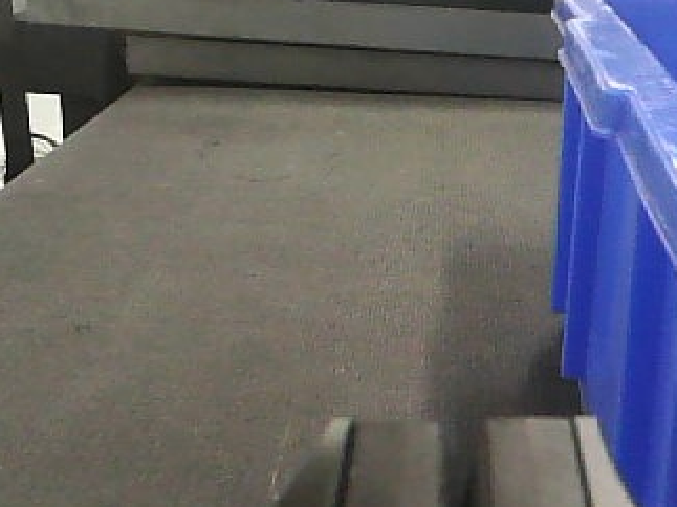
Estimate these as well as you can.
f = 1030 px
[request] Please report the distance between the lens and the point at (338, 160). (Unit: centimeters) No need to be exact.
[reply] 79
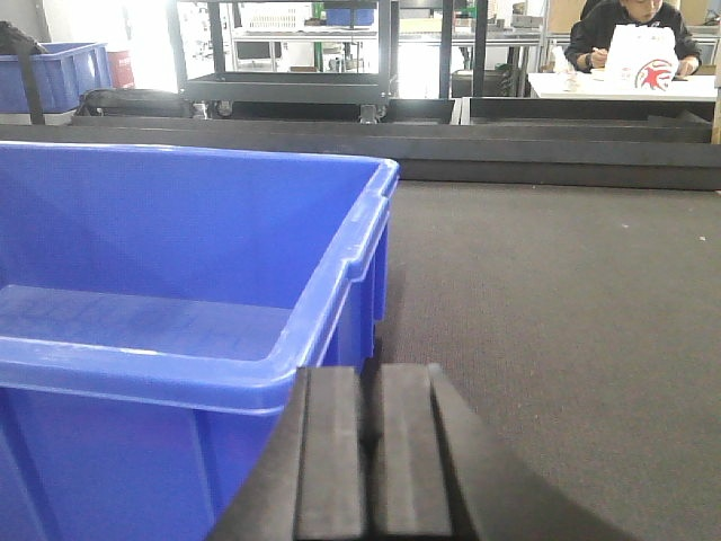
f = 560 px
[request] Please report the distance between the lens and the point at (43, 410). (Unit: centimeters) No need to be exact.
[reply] 26
